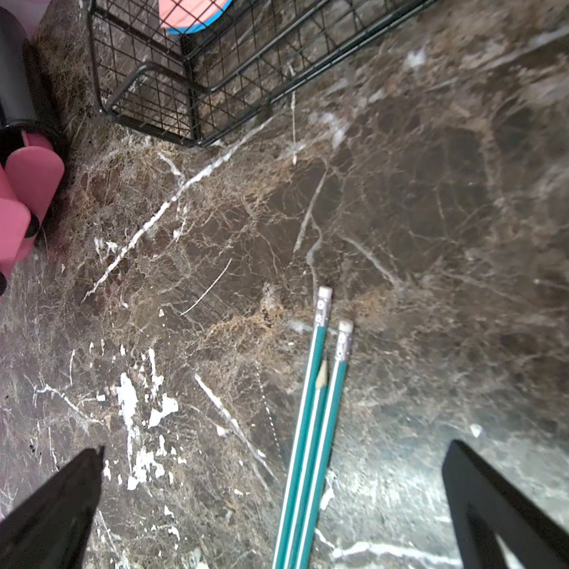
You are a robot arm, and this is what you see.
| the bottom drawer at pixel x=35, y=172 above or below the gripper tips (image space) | above |
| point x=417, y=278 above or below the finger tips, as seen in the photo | above |
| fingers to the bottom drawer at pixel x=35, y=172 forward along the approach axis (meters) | 0.28 |
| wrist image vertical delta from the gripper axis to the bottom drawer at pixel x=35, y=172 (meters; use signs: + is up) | 0.04 |
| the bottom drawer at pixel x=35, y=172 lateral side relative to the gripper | left |
